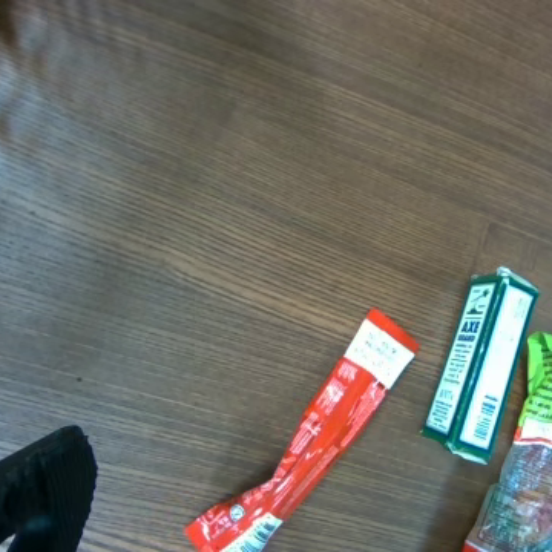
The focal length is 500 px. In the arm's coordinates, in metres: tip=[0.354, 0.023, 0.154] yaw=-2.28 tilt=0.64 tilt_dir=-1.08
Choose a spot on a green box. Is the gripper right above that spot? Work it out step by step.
Green box: pixel (462, 422)
Going straight down, the gripper lands at: (255, 385)
Gap right in the picture: about 0.099 m
Gap up in the picture: about -0.018 m
Picture right, in the arm's axes = (cos(yaw), sin(yaw)) = (cos(-2.28), sin(-2.28)) = (-0.651, -0.759)
Picture up, in the arm's axes = (-sin(yaw), cos(yaw)) = (0.759, -0.651)
Move = gap right * picture right + gap up * picture up = 0.099 * (-0.651, -0.759) + (-0.018) * (0.759, -0.651) = (-0.078, -0.063) m
Target = tip + move = (0.354, 0.023) + (-0.078, -0.063) = (0.276, -0.040) m
Length of the move = sqrt((-0.078)^2 + (-0.063)^2) = 0.100 m
Lined up (within 0.02 m)? 0.100 >= 0.02, so no
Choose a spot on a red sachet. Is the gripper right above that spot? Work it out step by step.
Red sachet: pixel (235, 528)
Going straight down, the gripper lands at: (255, 385)
Gap right in the picture: about -0.009 m
Gap up in the picture: about -0.067 m
Picture right, in the arm's axes = (cos(yaw), sin(yaw)) = (cos(-2.28), sin(-2.28)) = (-0.651, -0.759)
Picture up, in the arm's axes = (-sin(yaw), cos(yaw)) = (0.759, -0.651)
Move = gap right * picture right + gap up * picture up = -0.009 * (-0.651, -0.759) + (-0.067) * (0.759, -0.651) = (-0.045, 0.050) m
Target = tip + move = (0.354, 0.023) + (-0.045, 0.050) = (0.309, 0.073) m
Length of the move = sqrt((-0.045)^2 + 0.050^2) = 0.067 m
Lined up (within 0.02 m)? 0.067 >= 0.02, so no
